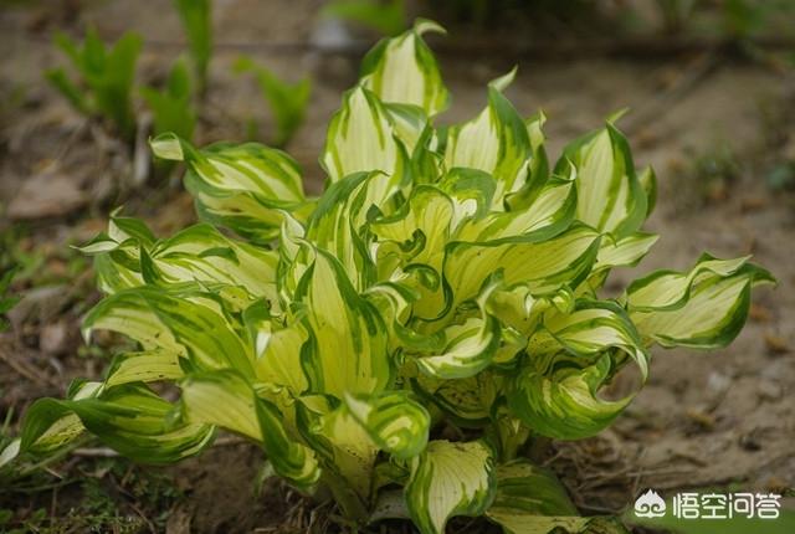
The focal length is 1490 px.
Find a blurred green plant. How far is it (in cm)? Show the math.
Position in the image: (101, 78)
Opposite edges: (63, 34), (132, 138)
Span in the image = sqrt((132 - 63)^2 + (138 - 34)^2) = 125 px
Real span: about 9.2 cm
Distance = focal length * real span / span in the image = 1490 * 9.2 / 125 = 109.7 cm
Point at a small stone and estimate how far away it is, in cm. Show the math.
Position in the image: (46, 198)
Opposite edges: (9, 206), (81, 190)
Span in the image = sqrt((81 - 9)^2 + (206 - 190)^2) = 74 px
Real span: about 5.5 cm
Distance = focal length * real span / span in the image = 1490 * 5.5 / 74 = 110.7 cm
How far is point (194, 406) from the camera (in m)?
0.71
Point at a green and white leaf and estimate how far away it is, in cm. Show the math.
Position in the image: (239, 184)
Opposite edges: (150, 143), (302, 212)
Span in the image = sqrt((302 - 150)^2 + (212 - 143)^2) = 167 px
Real span: about 9.4 cm
Distance = focal length * real span / span in the image = 1490 * 9.4 / 167 = 83.9 cm
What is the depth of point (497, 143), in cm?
82.8
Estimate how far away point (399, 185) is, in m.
0.80
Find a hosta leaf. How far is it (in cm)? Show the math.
Position in the image: (118, 424)
Opposite edges: (26, 416), (213, 434)
Span in the image = sqrt((213 - 26)^2 + (434 - 416)^2) = 188 px
Real span: about 9.4 cm
Distance = focal length * real span / span in the image = 1490 * 9.4 / 188 = 74.5 cm
